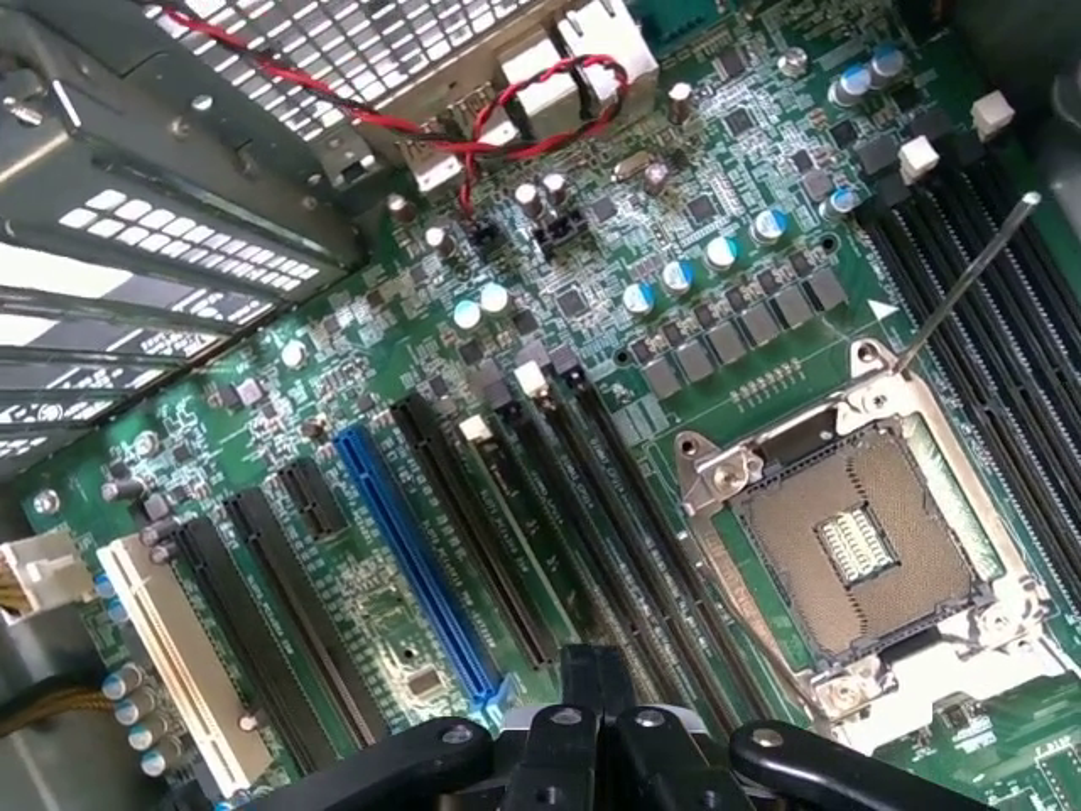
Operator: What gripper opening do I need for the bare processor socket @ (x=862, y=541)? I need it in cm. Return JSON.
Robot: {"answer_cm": 7.9}
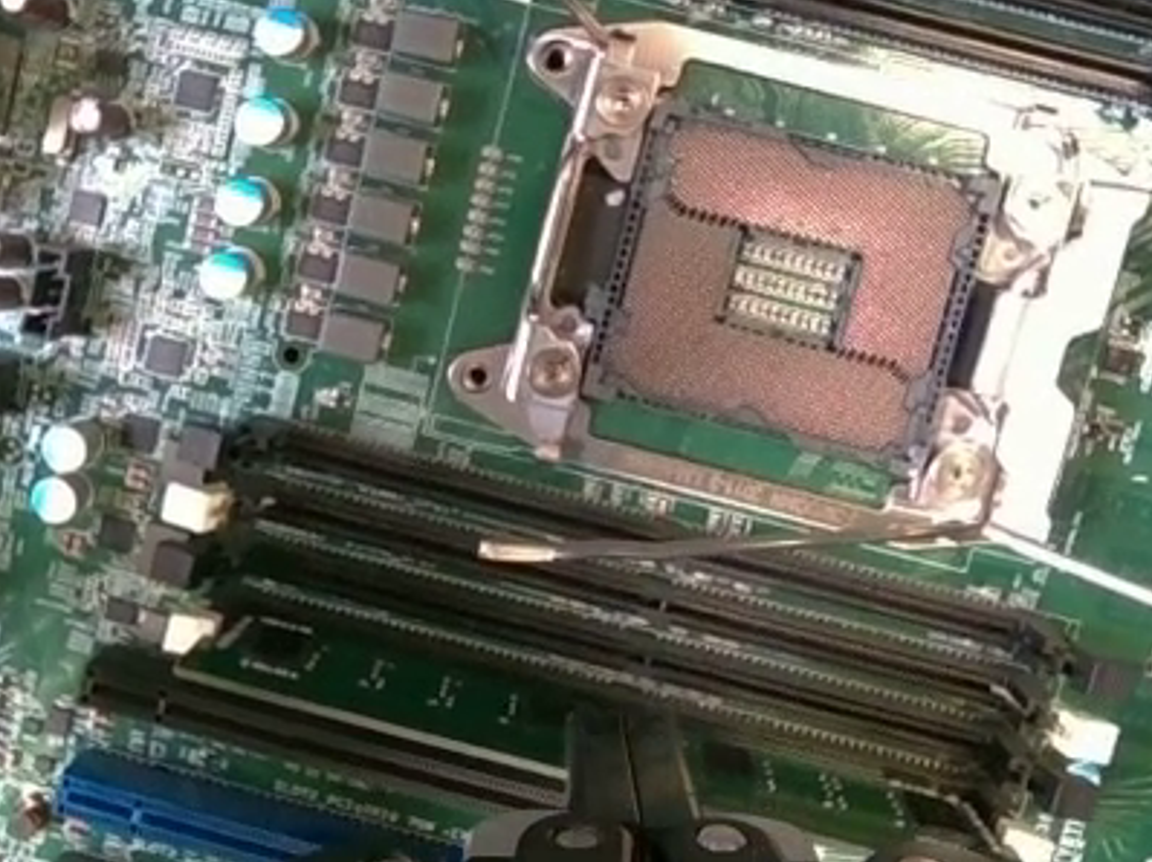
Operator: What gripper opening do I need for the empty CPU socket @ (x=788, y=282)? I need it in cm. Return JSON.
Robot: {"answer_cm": 5.8}
